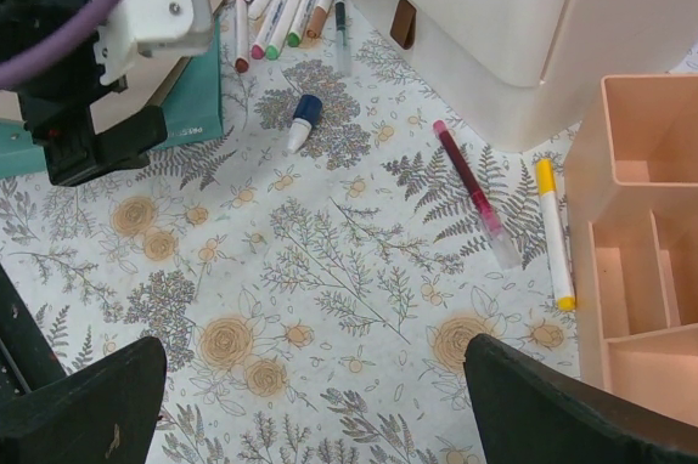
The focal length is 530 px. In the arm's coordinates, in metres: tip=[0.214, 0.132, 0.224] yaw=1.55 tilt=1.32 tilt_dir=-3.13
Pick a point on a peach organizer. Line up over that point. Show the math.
Peach organizer: at (697, 165)
Where the gripper would land: (366, 451)
Offset right in the picture ≈ 0.221 m
Offset up in the picture ≈ 0.160 m
Picture right, in the arm's axes = (cos(yaw), sin(yaw)) = (cos(1.55), sin(1.55)) = (0.021, 1.000)
Picture up, in the arm's axes = (-sin(yaw), cos(yaw)) = (-1.000, 0.021)
Move = offset right · picture right + offset up · picture up = 0.221 · (0.021, 1.000) + 0.160 · (-1.000, 0.021) = (-0.155, 0.224) m
Goal = tip + move = (0.214, 0.132) + (-0.155, 0.224) = (0.059, 0.356) m
Distance to move = √((-0.155)² + 0.224²) = 0.272 m
Already lined up (within 0.02 m)? 0.272 ≥ 0.02, so no
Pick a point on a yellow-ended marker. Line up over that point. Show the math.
Yellow-ended marker: at (546, 181)
Where the gripper would land: (366, 451)
Offset right in the picture ≈ 0.145 m
Offset up in the picture ≈ 0.191 m
Picture right, in the arm's axes = (cos(yaw), sin(yaw)) = (cos(1.55), sin(1.55)) = (0.021, 1.000)
Picture up, in the arm's axes = (-sin(yaw), cos(yaw)) = (-1.000, 0.021)
Move = offset right · picture right + offset up · picture up = 0.145 · (0.021, 1.000) + 0.191 · (-1.000, 0.021) = (-0.188, 0.149) m
Goal = tip + move = (0.214, 0.132) + (-0.188, 0.149) = (0.026, 0.281) m
Distance to move = √((-0.188)² + 0.149²) = 0.240 m
Already lined up (within 0.02 m)? 0.240 ≥ 0.02, so no
